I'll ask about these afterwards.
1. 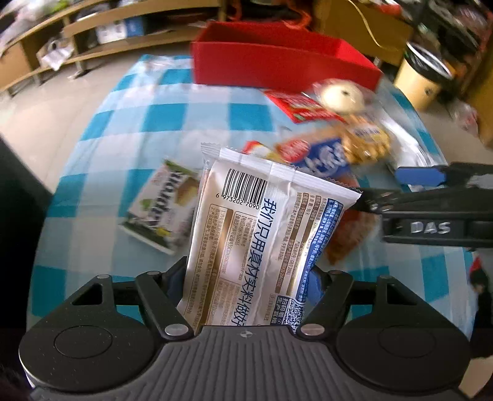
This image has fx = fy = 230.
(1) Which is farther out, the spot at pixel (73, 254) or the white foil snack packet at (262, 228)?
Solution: The spot at pixel (73, 254).
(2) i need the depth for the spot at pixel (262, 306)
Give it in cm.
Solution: 12.3 centimeters.
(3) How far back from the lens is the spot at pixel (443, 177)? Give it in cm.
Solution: 14.6 centimeters.
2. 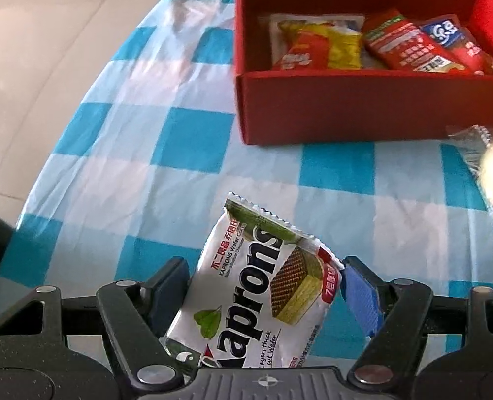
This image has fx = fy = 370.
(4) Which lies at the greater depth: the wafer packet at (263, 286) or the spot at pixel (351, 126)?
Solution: The spot at pixel (351, 126).
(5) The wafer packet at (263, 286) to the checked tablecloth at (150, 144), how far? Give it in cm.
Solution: 17.0 centimeters.
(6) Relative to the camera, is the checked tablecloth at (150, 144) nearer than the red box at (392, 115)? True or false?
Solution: False.
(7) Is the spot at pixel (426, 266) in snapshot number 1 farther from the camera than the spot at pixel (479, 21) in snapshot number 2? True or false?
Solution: False.
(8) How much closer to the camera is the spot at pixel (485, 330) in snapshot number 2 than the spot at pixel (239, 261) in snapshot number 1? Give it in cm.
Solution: 5.7 centimeters.
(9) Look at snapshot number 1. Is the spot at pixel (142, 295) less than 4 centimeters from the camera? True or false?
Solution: False.
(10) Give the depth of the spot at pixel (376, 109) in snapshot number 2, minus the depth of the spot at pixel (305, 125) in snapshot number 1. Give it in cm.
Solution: -4.4 centimeters.
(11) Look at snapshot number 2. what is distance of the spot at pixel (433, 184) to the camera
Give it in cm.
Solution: 24.0 centimeters.
